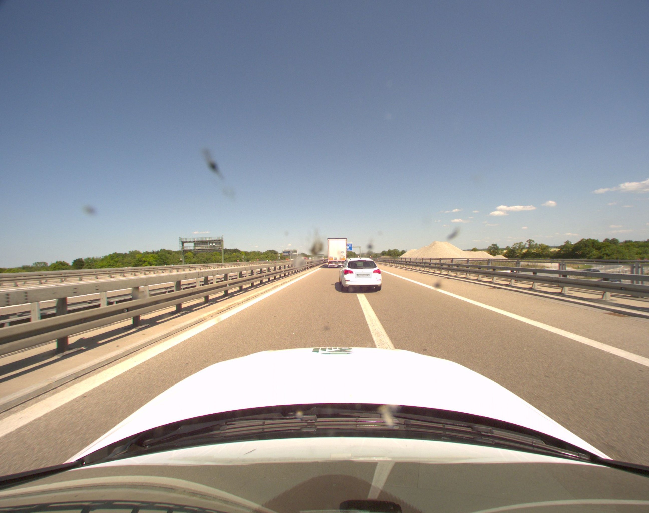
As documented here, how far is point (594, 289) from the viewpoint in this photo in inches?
288

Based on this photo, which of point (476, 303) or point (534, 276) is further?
point (534, 276)

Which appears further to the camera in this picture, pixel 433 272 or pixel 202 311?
pixel 433 272

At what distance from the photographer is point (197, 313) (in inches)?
255

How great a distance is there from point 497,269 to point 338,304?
11.4 m

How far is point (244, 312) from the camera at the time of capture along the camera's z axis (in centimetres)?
676

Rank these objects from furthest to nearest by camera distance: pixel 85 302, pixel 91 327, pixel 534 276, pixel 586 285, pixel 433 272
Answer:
pixel 433 272 > pixel 534 276 > pixel 586 285 > pixel 85 302 > pixel 91 327

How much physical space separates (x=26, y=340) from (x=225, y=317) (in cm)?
346

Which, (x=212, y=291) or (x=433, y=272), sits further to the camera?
(x=433, y=272)

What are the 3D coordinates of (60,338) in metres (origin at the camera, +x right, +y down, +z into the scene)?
(-3.73, 1.14, 3.38)

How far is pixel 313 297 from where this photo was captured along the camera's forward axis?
29.7ft

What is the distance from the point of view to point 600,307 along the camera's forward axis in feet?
21.9

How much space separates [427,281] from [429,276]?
3.68 metres

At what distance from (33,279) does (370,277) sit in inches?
951

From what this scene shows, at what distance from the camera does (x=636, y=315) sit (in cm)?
582

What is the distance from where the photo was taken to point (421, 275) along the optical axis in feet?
61.5

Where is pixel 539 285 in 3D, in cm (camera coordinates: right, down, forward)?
(902, 129, 1040)

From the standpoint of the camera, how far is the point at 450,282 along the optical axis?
44.9ft

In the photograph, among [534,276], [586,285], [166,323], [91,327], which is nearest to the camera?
[91,327]

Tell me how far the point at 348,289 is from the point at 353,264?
0.98 metres

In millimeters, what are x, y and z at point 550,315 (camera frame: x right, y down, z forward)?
(5405, 1470, 5932)

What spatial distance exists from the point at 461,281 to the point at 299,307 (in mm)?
10793

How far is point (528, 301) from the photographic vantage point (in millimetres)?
7751
